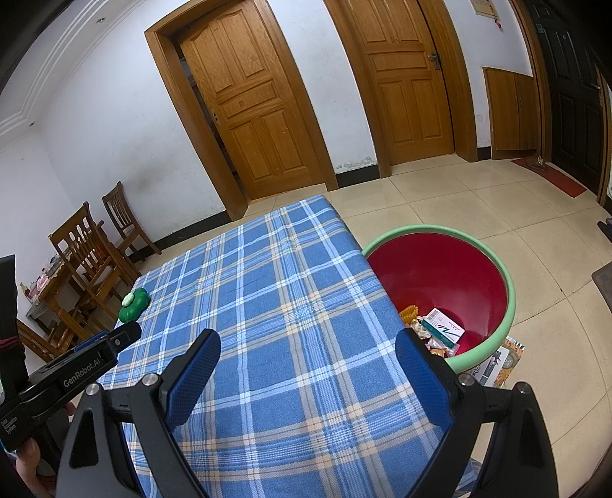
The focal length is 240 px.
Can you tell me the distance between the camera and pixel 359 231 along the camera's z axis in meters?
1.320

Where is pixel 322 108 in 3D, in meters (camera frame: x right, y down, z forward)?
(0.109, -1.125, 1.400)

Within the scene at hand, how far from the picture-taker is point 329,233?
1.251 ft

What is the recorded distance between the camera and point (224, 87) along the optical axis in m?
1.481

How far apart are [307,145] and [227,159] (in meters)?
0.815

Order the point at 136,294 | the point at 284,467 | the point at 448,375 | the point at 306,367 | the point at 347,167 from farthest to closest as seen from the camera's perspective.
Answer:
the point at 347,167 > the point at 136,294 > the point at 306,367 > the point at 284,467 > the point at 448,375

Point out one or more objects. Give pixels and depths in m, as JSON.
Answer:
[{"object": "white carton", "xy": [446, 328], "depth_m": 0.405}]

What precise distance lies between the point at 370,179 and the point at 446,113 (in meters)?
1.051

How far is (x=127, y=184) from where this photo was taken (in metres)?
1.713

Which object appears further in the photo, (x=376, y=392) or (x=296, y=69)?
(x=296, y=69)

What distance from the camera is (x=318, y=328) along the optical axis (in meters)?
0.253

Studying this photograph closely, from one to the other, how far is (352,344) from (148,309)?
0.423 meters

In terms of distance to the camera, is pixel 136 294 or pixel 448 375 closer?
pixel 448 375

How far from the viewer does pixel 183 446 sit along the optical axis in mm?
179

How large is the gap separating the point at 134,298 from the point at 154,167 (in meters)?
1.844

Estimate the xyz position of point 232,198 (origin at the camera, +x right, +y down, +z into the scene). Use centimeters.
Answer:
(-65.4, -59.6, 194.4)

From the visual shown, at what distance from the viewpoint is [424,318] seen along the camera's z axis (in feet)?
1.455

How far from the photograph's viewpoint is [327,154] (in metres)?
1.637
